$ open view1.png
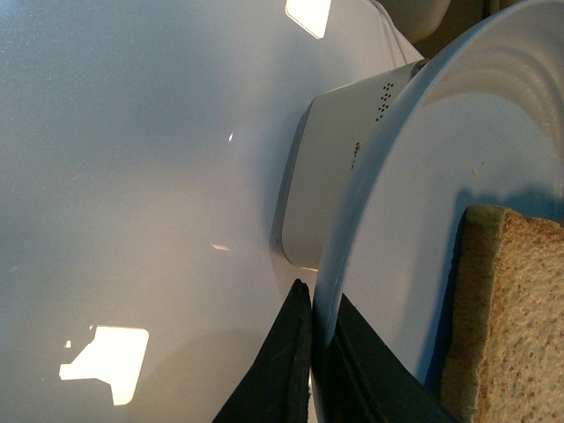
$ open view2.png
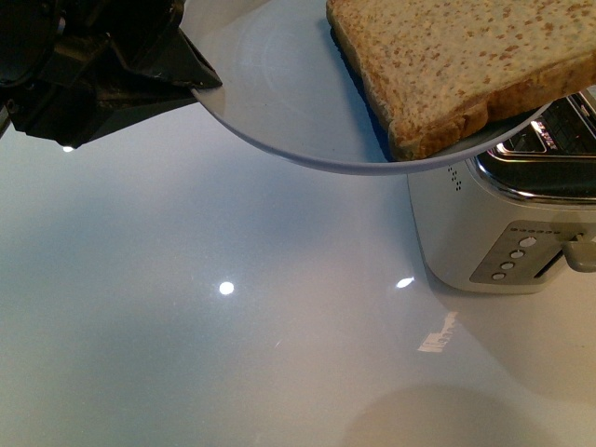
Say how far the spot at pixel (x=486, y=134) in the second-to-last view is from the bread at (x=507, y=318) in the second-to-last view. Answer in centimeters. The 3D distance between the spot at pixel (x=486, y=134) in the second-to-last view and the bread at (x=507, y=318) in the second-to-last view comes to 7.4 cm.
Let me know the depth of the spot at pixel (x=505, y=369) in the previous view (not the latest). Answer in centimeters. The camera sees the spot at pixel (x=505, y=369) in the previous view (not the latest) at a depth of 12.9 cm.
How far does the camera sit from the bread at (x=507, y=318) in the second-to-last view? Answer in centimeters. The bread at (x=507, y=318) in the second-to-last view has a depth from the camera of 13.1 cm.
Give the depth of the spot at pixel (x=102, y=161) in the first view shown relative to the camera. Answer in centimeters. The distance between the lens and the spot at pixel (x=102, y=161) in the first view shown is 33.3 cm.
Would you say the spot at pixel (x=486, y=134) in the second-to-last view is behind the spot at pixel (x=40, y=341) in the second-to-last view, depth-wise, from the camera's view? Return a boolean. false
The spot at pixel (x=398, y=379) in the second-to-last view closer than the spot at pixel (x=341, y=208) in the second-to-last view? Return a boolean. true
